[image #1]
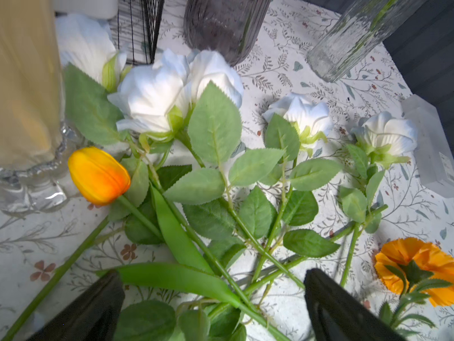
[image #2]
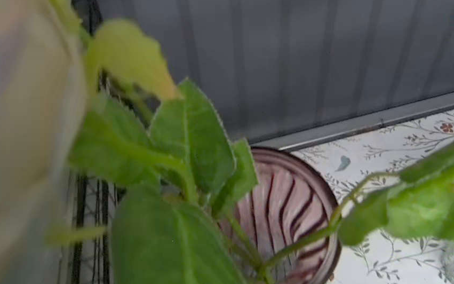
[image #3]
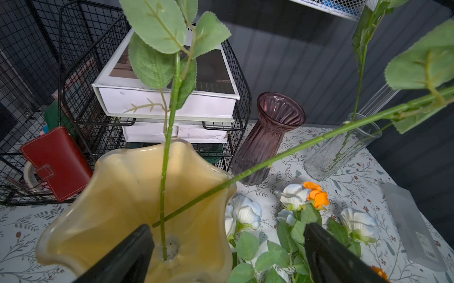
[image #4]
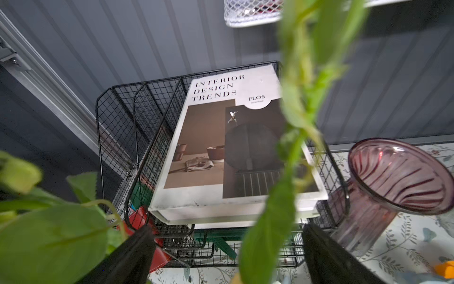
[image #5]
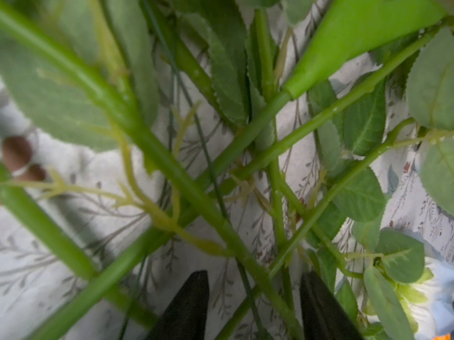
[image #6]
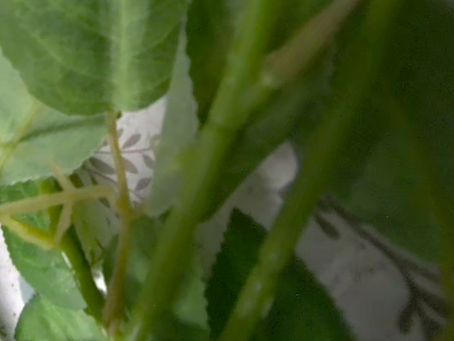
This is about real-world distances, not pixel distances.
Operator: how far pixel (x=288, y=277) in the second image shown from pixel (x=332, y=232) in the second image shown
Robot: They're about 1.3 inches apart.
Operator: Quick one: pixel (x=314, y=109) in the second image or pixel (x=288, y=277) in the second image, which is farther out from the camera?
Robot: The farther one is pixel (x=314, y=109) in the second image.
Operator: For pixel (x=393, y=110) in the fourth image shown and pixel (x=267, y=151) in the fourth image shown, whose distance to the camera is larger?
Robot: Pixel (x=393, y=110) in the fourth image shown is deeper.
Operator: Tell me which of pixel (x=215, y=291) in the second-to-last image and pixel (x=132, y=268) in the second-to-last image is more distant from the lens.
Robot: It's pixel (x=215, y=291) in the second-to-last image.
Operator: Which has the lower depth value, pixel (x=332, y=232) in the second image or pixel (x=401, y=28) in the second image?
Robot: Pixel (x=332, y=232) in the second image is in front.
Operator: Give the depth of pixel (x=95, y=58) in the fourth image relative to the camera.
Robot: Roughly 13.5 inches from the viewpoint.
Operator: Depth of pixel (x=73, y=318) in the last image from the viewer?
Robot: The depth is 4.6 inches.
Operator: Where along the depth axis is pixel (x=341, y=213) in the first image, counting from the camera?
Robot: Close to 10.9 inches.
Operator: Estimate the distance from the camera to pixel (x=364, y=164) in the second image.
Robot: It's 19.2 inches away.
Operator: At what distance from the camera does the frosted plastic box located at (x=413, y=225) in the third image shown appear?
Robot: Looks like 16.8 inches.
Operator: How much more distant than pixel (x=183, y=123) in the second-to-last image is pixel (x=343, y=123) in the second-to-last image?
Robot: The gap is 1.3 inches.
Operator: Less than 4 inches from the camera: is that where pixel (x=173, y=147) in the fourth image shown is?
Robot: No
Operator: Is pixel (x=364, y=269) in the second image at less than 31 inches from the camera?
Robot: Yes
